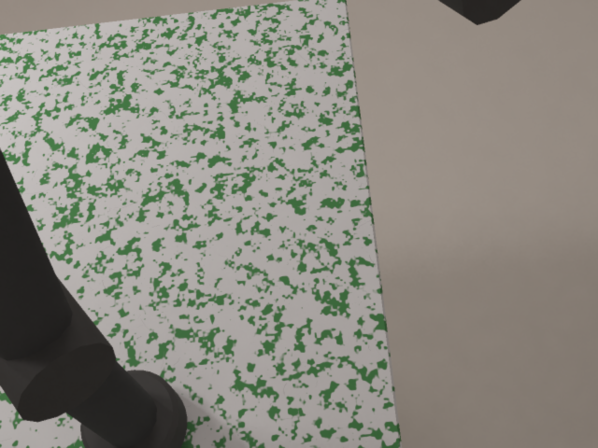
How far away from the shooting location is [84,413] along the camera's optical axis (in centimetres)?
45.1

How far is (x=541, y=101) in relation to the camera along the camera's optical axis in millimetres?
1781

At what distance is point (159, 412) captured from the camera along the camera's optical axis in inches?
21.43

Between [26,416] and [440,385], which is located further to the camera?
[440,385]

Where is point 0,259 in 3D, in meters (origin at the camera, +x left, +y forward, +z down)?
(0.129, 0.305, 0.015)

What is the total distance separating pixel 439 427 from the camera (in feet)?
4.614

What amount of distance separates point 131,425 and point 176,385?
89mm

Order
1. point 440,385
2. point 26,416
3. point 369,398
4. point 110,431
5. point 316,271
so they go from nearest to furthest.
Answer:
point 26,416
point 110,431
point 369,398
point 316,271
point 440,385

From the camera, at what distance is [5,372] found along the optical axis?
0.373 m

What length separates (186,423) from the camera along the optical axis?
56.6 centimetres

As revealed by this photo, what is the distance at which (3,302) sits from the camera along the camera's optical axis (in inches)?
12.88

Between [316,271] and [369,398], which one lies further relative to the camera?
[316,271]

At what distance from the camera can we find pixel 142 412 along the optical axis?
0.511 m

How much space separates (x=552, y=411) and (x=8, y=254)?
131.1cm

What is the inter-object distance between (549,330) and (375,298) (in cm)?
99.8

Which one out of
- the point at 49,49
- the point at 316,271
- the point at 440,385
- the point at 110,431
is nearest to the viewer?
the point at 110,431

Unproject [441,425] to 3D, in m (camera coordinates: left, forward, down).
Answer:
(-0.285, 1.408, 0.402)

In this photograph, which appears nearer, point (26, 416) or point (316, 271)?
point (26, 416)

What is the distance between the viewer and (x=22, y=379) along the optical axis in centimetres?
36.6

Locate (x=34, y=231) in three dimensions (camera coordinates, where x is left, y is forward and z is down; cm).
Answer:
(12.3, 32.7, 0.3)

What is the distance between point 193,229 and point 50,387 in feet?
0.980

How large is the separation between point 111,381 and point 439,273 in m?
1.202

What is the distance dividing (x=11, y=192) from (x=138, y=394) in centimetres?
24.8
